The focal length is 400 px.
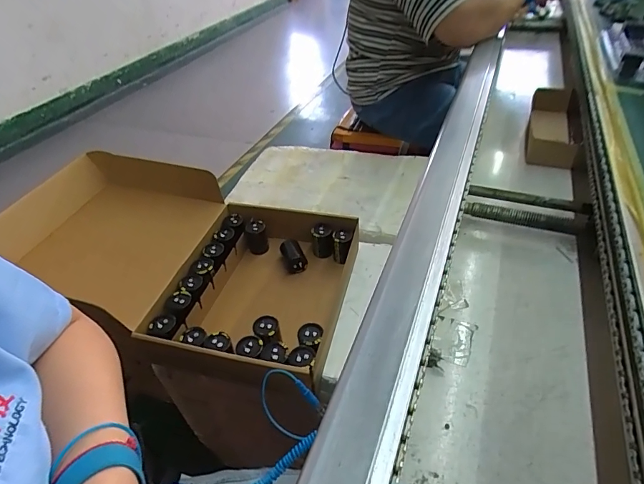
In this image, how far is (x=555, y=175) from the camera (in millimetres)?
655

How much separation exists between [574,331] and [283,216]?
47.3 cm

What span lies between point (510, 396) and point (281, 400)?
27.6 centimetres

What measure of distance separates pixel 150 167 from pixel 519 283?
2.104 feet

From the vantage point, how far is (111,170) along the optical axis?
2.496ft

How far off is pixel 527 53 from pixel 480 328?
1.08 m

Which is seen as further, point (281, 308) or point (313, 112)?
point (313, 112)

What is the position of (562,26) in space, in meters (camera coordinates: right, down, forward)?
(0.690, -0.618, 1.163)

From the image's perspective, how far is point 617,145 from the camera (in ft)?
1.55

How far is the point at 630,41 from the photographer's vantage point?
2.461ft

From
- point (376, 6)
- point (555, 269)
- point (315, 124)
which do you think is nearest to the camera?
point (555, 269)

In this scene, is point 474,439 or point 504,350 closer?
point 474,439

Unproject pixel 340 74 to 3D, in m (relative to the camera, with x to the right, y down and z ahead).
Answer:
(0.083, -0.736, 1.781)

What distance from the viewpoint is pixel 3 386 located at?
20.1 centimetres

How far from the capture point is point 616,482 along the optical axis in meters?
0.32

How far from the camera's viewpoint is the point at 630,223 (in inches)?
14.96

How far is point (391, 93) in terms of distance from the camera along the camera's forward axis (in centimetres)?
108.3

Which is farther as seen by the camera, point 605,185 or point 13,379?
point 605,185

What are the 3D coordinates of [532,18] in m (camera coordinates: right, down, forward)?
(0.675, -0.714, 1.295)

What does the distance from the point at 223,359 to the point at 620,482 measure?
0.40m

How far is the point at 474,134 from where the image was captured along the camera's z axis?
51.9 centimetres

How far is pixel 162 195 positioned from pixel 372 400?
0.63m

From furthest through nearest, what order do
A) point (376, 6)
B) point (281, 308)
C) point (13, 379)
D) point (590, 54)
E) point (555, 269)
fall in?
point (376, 6) → point (590, 54) → point (281, 308) → point (555, 269) → point (13, 379)
